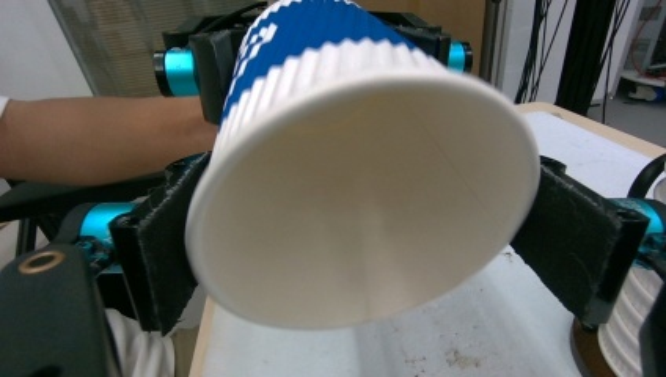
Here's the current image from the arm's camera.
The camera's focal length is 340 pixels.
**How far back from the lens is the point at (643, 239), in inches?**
roughly 2.6 inches

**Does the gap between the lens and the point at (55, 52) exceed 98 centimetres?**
yes

